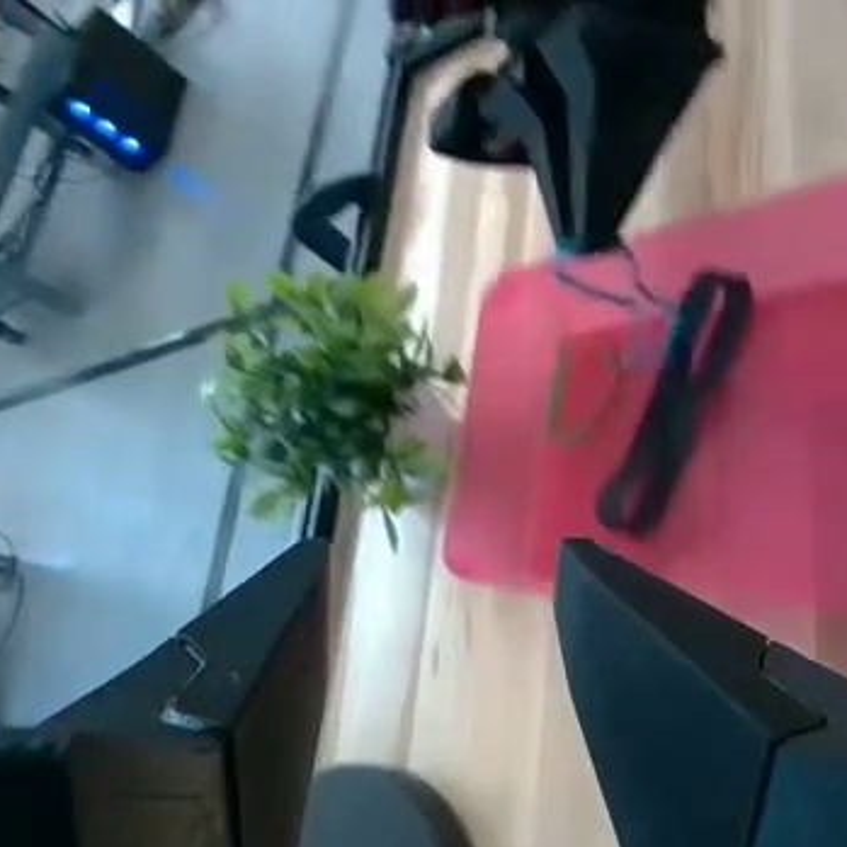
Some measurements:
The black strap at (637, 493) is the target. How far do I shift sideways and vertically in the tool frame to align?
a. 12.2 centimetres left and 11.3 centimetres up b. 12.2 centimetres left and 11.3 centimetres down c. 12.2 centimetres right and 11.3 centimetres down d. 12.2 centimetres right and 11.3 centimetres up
c.

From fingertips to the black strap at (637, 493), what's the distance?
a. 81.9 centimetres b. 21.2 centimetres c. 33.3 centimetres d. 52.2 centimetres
c.

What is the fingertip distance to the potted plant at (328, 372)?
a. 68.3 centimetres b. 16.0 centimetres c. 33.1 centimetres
c.

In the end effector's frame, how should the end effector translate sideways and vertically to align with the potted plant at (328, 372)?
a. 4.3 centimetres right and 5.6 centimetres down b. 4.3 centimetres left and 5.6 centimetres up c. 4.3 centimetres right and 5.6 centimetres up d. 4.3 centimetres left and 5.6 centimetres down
d.

